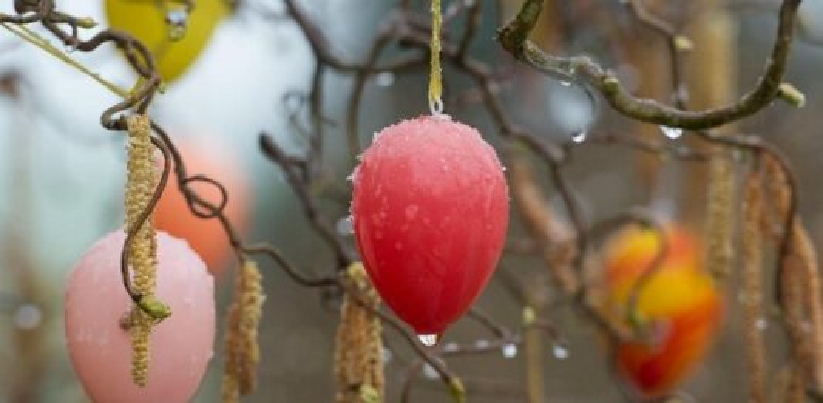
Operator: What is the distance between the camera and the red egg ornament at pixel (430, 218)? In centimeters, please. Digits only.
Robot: 51.3
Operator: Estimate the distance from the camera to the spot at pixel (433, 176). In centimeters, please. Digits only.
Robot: 51.5
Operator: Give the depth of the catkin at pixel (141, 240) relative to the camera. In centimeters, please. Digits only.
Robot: 52.2
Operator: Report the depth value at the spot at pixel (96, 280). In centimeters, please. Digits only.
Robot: 55.8
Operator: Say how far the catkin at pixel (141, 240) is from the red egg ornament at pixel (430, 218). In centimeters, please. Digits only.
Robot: 7.5
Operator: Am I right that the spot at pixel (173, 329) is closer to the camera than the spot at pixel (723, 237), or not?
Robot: Yes
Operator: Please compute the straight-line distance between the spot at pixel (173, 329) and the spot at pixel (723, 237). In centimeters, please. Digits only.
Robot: 21.1
